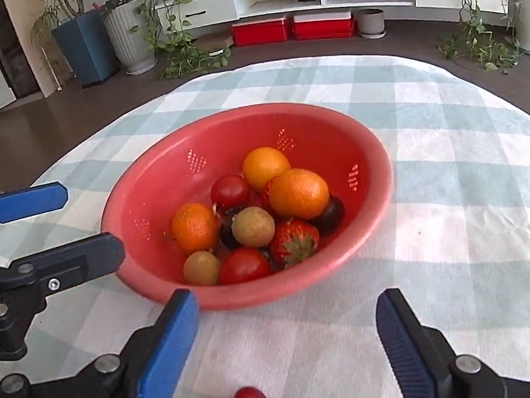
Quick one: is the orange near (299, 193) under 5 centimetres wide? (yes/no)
yes
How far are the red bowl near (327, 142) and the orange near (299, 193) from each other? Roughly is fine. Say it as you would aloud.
eight centimetres
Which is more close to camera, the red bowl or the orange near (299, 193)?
the orange
